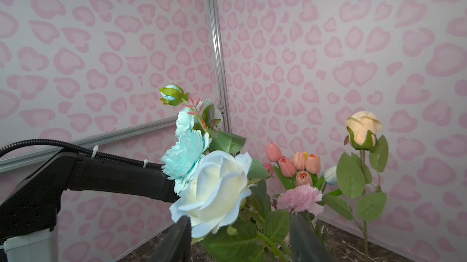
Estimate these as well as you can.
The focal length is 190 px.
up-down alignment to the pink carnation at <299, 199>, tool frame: Down: 14.5 centimeters.
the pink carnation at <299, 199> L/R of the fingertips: Right.
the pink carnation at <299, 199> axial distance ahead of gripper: 14.4 centimeters.
